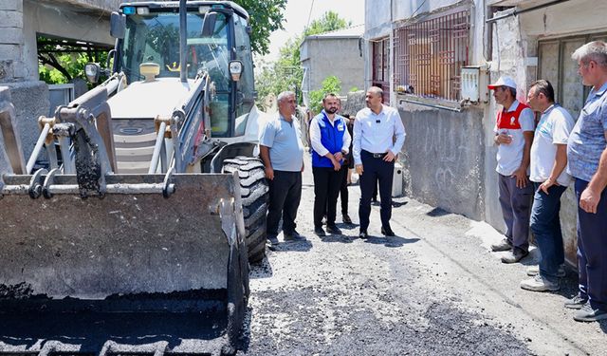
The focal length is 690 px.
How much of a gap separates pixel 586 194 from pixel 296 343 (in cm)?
234

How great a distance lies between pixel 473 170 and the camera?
28.7 ft

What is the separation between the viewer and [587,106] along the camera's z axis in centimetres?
509

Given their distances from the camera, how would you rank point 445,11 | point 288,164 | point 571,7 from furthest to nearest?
1. point 445,11
2. point 288,164
3. point 571,7

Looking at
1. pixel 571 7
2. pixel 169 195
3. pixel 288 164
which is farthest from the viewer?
pixel 288 164

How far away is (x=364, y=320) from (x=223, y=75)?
337 centimetres

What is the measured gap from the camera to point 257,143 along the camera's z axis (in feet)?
25.6

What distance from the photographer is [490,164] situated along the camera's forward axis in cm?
812

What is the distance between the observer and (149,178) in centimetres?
450

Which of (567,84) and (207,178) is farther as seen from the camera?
(567,84)

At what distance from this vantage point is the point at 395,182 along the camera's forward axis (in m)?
11.7

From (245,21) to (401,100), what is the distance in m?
4.44

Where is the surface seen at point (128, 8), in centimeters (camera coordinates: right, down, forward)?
(-189, -184, 741)

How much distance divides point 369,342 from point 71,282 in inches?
85.0

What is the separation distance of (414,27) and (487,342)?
7.60 metres

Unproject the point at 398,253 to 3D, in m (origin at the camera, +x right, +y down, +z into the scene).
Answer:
(1.01, 0.80, 7.27)

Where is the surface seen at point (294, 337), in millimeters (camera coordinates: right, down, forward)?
(-64, 1129, 4859)

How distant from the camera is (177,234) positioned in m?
4.79

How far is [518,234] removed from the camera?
22.4 feet

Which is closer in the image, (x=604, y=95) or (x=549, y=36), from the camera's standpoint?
(x=604, y=95)

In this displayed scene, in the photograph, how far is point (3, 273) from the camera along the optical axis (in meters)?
4.90

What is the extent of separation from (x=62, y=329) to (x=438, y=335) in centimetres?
258
